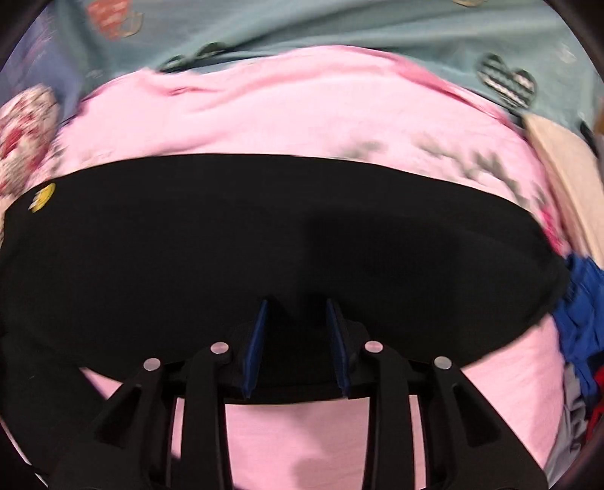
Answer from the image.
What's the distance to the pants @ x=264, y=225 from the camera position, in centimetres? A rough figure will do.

~15 centimetres

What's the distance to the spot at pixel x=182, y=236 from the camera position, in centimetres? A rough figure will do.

~15 centimetres

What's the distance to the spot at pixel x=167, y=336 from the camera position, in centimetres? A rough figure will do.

~12 centimetres

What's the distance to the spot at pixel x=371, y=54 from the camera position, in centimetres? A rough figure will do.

~23 centimetres

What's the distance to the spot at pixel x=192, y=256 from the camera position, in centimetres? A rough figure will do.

~14 centimetres

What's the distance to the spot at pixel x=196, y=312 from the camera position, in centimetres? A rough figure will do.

~13 centimetres

